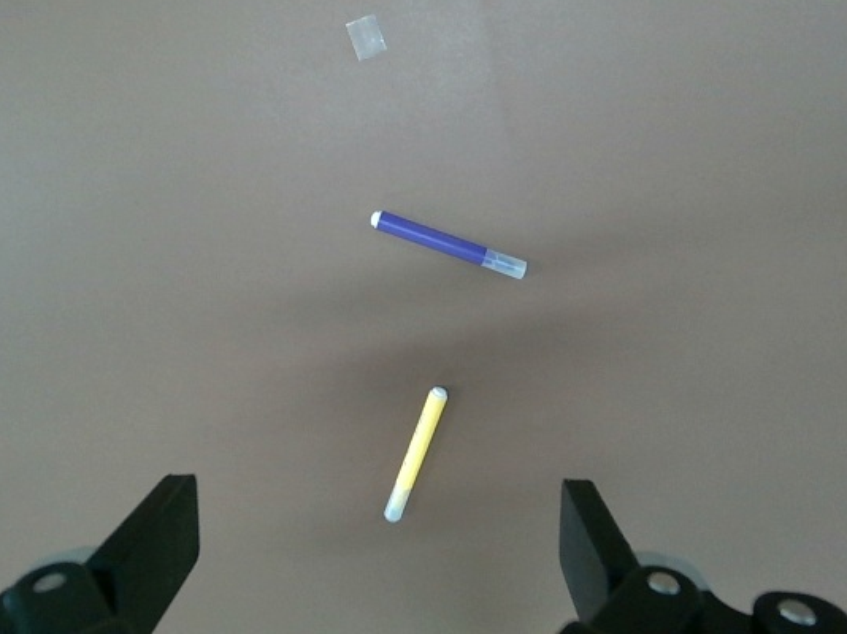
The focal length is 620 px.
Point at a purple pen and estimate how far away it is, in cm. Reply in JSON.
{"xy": [451, 241], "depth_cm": 50.4}
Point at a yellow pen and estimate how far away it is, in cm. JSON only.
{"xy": [416, 455], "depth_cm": 53.5}
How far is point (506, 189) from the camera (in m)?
0.496
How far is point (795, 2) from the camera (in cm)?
45.7
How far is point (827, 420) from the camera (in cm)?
52.1
